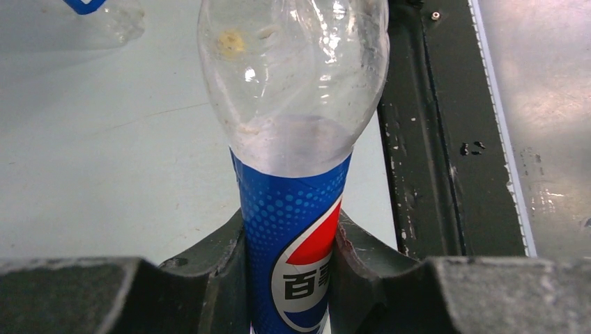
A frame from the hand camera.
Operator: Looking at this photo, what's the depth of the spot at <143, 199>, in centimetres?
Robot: 35.5 cm
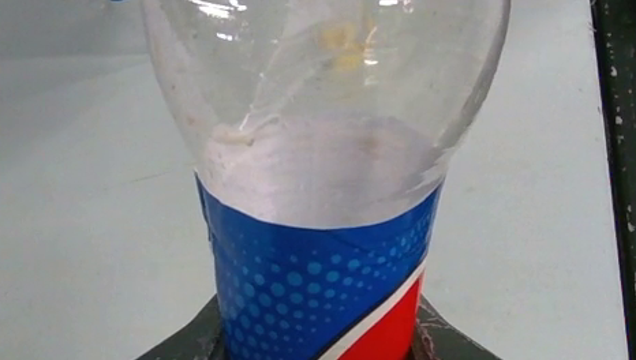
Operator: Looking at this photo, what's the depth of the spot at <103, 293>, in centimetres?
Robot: 41.6 cm
